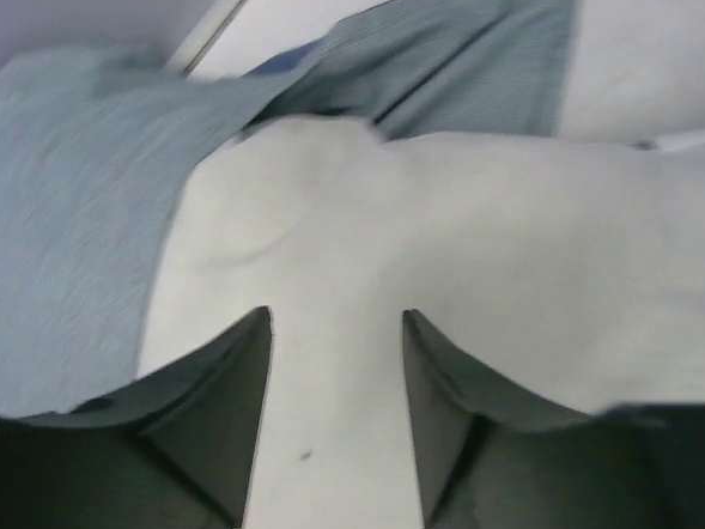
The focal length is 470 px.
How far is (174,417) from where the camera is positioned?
70 mm

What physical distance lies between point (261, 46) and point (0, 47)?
0.198 meters

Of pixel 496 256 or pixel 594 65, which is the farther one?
pixel 594 65

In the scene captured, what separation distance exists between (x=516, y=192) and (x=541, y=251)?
0.030 m

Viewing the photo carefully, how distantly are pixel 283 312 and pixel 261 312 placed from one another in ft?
0.323

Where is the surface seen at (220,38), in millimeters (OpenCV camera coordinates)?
(-123, -210, 436)

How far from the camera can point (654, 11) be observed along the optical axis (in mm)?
336

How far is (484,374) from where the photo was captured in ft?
0.298

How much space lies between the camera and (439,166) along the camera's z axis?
0.746 feet

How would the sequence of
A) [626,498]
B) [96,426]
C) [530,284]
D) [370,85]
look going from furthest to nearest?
[370,85], [530,284], [96,426], [626,498]

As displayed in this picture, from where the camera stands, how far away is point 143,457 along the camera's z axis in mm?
60

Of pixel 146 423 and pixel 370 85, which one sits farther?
pixel 370 85

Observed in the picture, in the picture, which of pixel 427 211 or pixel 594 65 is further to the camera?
pixel 594 65

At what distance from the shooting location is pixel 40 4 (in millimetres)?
337

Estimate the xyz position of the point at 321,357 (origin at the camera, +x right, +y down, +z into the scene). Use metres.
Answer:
(-0.015, 0.045, 0.230)

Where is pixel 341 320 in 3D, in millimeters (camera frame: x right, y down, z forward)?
(-5, 27, 226)

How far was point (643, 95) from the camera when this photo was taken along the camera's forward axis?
33.9 cm

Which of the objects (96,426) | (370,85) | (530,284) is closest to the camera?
(96,426)

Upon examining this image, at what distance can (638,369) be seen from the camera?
0.645ft

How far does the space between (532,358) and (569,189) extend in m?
0.077

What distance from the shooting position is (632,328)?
0.652 ft

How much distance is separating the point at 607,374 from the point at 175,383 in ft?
0.600

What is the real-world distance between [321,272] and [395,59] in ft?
0.580
